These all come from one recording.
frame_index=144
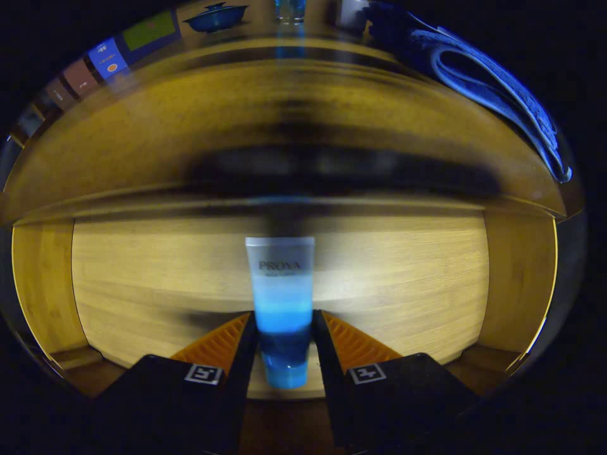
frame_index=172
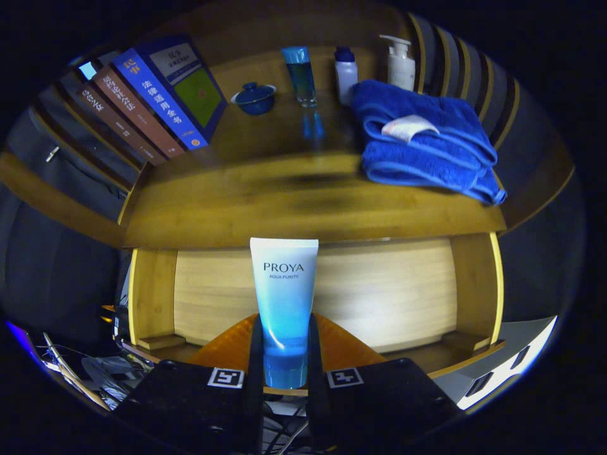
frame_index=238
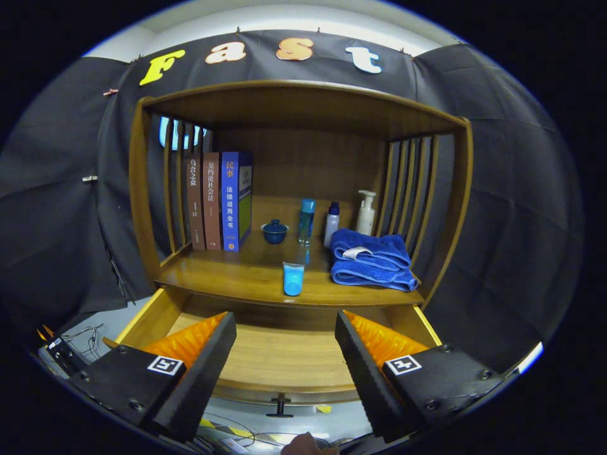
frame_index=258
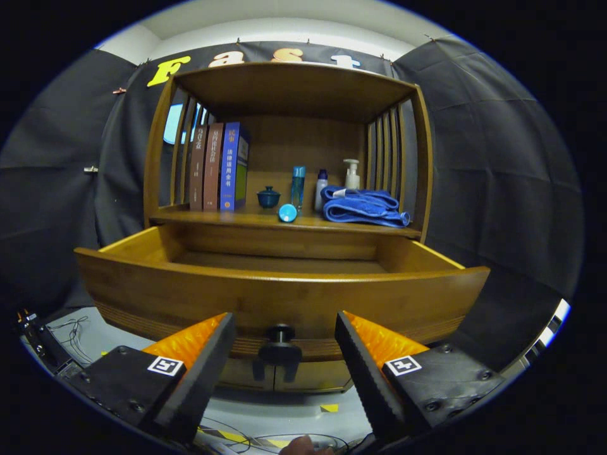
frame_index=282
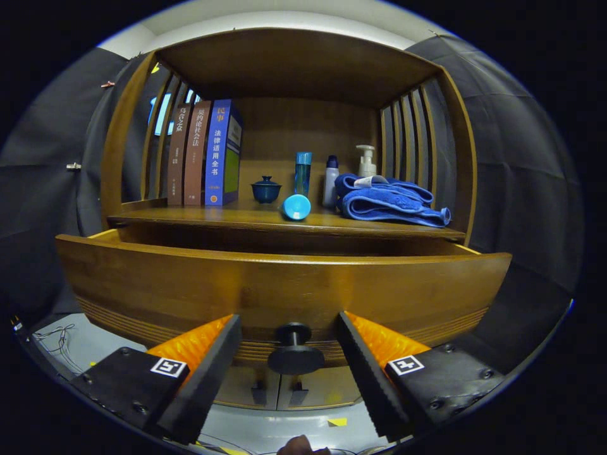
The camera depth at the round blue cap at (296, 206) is 9.6 inches.
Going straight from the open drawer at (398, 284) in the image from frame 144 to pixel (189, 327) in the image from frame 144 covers 6.7 inches.
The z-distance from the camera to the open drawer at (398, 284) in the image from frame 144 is 5.7 inches.
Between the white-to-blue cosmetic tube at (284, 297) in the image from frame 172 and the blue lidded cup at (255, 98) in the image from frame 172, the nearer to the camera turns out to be the white-to-blue cosmetic tube.
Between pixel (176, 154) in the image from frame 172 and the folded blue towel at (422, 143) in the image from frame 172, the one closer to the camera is the folded blue towel at (422, 143) in the image from frame 172.
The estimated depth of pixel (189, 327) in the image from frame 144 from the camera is 5.0 inches.
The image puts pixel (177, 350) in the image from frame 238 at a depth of 3.0 inches.
